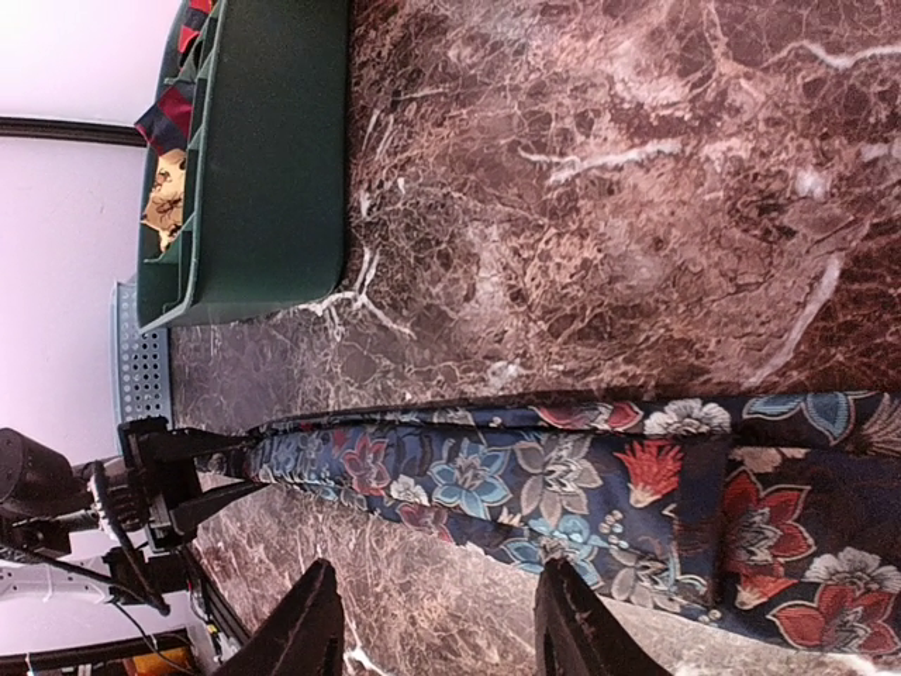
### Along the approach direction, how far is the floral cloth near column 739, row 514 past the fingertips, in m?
Roughly 0.005 meters

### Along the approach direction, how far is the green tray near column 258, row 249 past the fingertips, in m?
Roughly 0.143 meters

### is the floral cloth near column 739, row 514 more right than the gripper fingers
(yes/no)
Yes

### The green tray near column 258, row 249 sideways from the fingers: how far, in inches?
3.3 inches to the left

